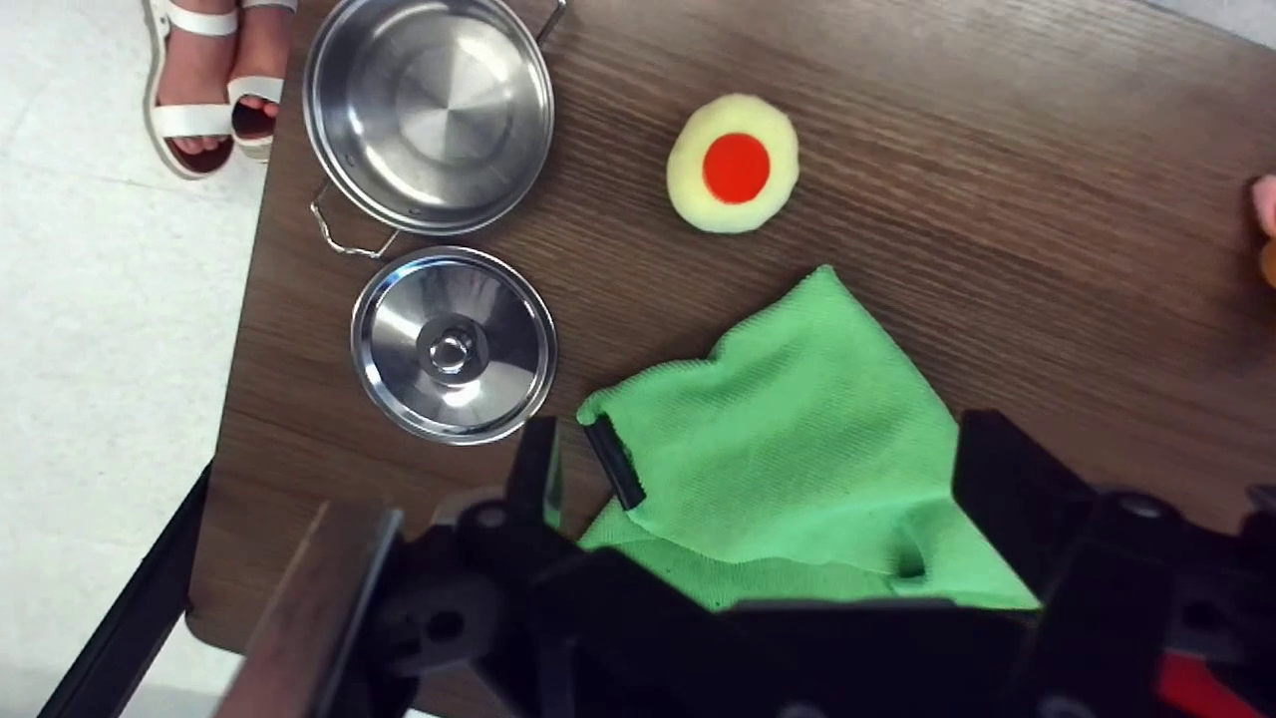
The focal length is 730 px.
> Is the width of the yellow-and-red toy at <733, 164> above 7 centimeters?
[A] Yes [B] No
[B]
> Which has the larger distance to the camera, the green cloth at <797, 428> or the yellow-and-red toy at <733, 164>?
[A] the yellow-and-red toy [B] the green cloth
[B]
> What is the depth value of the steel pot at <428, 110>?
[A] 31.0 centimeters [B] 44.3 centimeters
[A]
